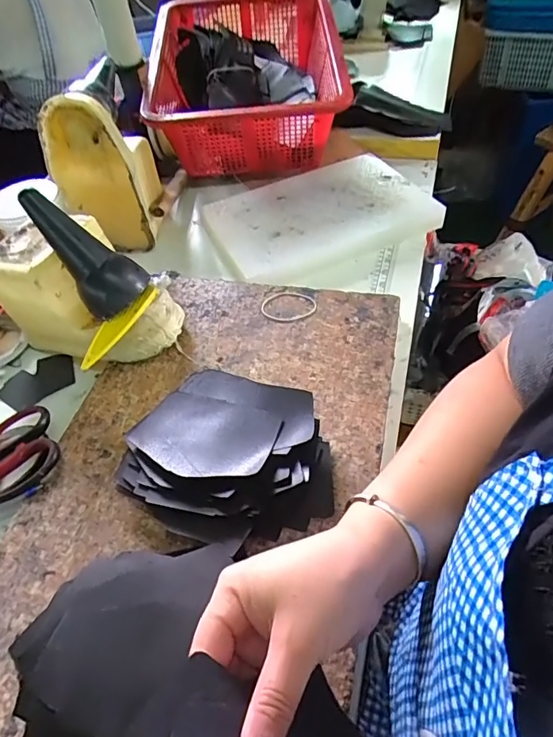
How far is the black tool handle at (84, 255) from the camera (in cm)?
47.9
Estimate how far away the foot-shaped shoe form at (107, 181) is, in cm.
65.8
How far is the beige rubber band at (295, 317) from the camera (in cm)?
56.1
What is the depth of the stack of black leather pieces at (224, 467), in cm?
40.5
